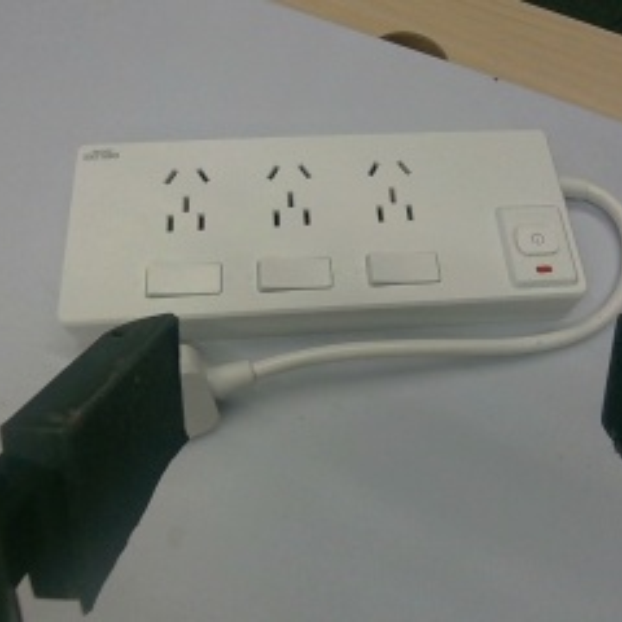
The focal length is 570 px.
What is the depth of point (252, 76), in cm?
29.9
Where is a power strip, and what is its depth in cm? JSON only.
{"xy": [255, 237], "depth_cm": 23.2}
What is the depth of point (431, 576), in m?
0.208
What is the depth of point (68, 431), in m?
0.065
